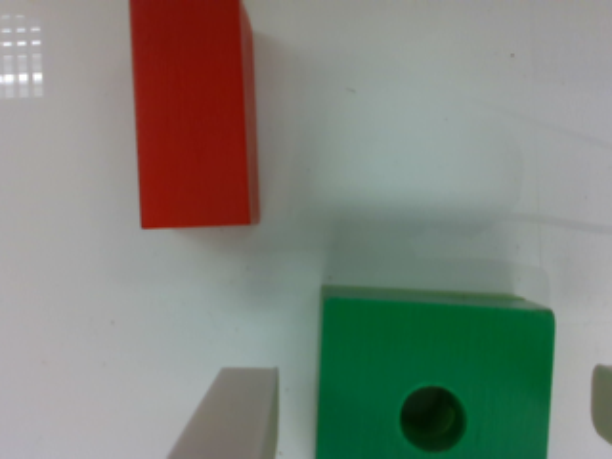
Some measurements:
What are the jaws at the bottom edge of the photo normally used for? They are used for gripping and picking up objects.
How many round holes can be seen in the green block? There is one round hole in the green block.
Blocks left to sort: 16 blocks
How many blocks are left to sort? There are 16 blocks left to sort.
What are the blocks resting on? A shiny white surface.
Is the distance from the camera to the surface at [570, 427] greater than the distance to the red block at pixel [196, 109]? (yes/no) yes
